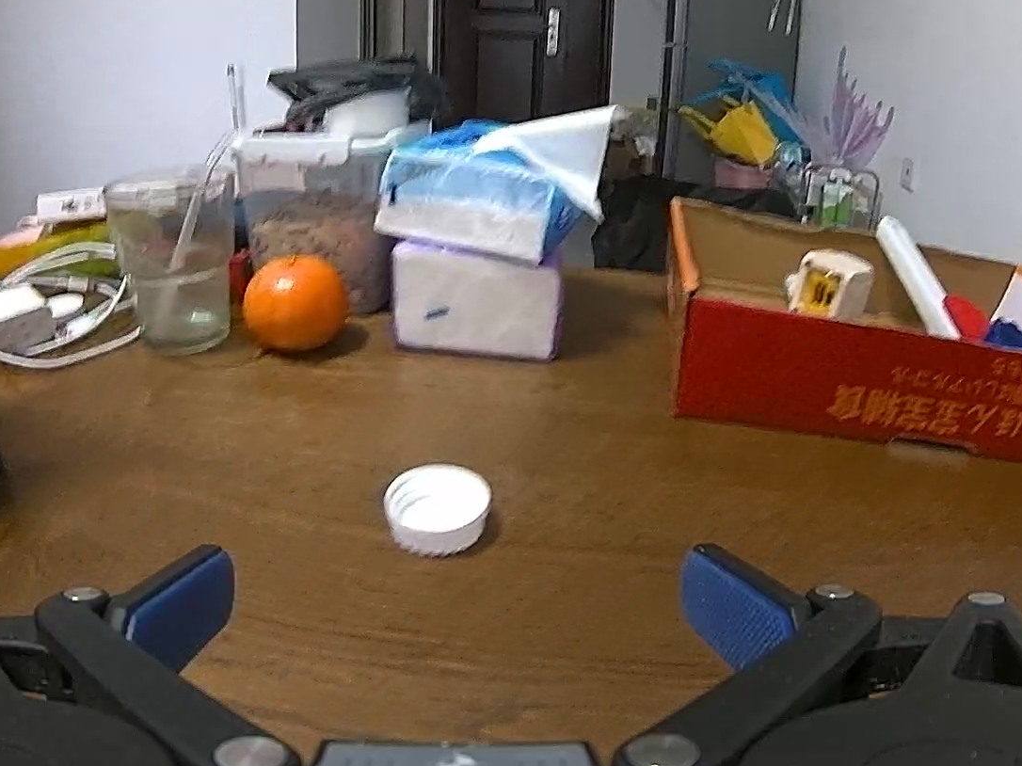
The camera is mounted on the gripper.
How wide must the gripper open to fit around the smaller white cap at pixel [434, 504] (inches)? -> 1.6
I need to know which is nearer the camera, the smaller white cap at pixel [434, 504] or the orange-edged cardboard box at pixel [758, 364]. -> smaller white cap
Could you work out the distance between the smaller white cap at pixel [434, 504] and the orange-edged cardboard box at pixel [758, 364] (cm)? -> 18.6
